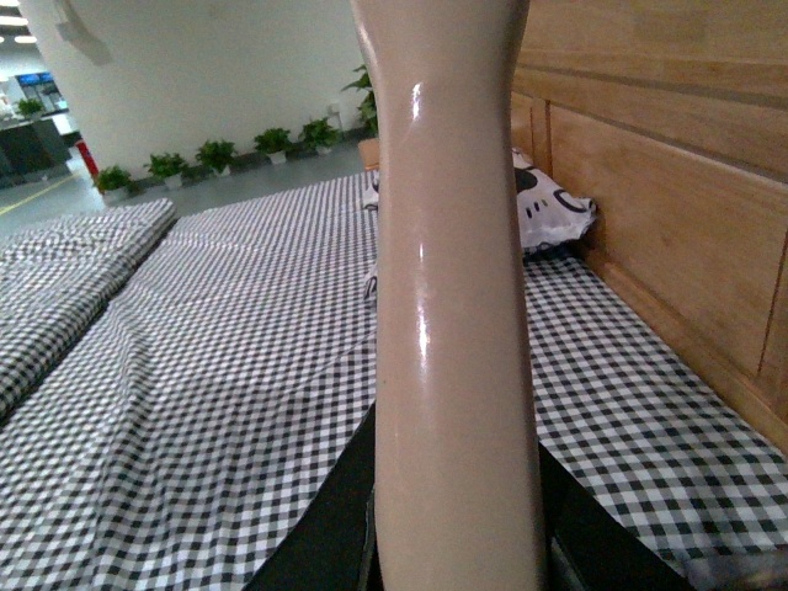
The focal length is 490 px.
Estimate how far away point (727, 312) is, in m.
0.50
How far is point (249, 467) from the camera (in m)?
0.58
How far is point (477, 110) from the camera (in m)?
0.09
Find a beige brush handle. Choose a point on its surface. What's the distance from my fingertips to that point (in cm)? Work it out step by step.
Where the fingertips would meet: at (433, 411), depth ≈ 10.0 cm
Beige brush handle: at (454, 309), depth ≈ 7.6 cm
Ahead = object depth - fingertip depth = 7.6 - 10.0 = -2.4 cm
Right of the fingertips ≈ 0.1 cm
Down from the fingertips ≈ -2.1 cm
Distance = sqrt(ahead^2 + right^2 + down^2) = sqrt((-2.4)^2 + 0.1^2 + (-2.1)^2) = 3.2 cm
